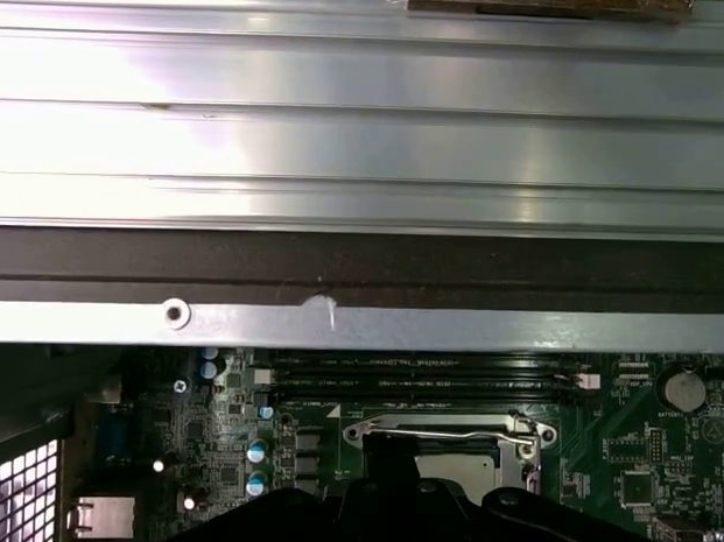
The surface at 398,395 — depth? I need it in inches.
Roughly 8.6 inches.

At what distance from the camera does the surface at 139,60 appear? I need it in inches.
9.9 inches from the camera.

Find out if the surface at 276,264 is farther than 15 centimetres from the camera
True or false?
False

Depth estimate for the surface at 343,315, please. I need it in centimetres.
The camera is 7.4 centimetres from the surface at 343,315.

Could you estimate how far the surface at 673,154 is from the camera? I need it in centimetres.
Approximately 26.3 centimetres.

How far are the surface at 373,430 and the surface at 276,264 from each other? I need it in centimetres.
Approximately 16.4 centimetres.

